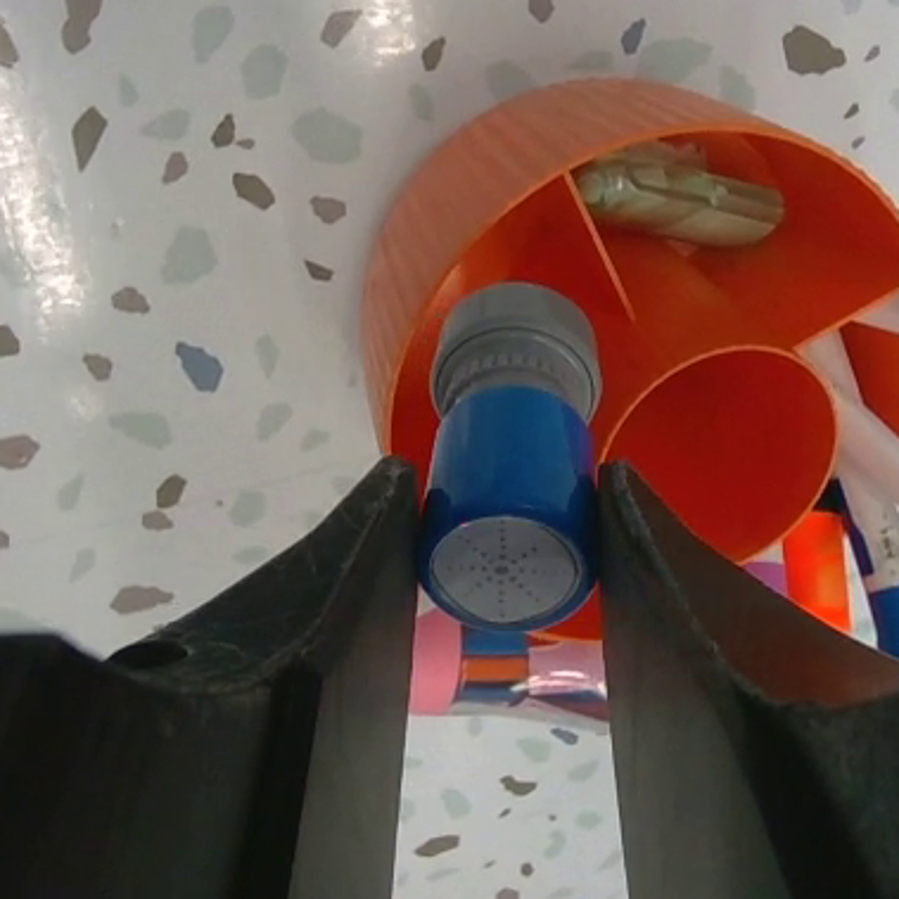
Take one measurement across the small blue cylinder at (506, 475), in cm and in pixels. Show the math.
Physical size ≈ 3.6 cm
Edges: (506, 387), (506, 629)
Size in pixels = 629 − 387 = 242 px
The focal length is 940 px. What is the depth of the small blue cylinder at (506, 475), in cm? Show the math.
Depth = focal length × physical size ÷ size in pixels = 940 × 3.6 ÷ 242 = 14.0 cm
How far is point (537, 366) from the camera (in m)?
0.16
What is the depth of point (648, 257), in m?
0.25
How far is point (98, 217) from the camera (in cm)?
27.2
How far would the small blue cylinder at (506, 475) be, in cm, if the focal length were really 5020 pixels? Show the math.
Depth = focal length × physical size ÷ size in pixels = 5020 × 3.6 ÷ 242 = 74.7 cm
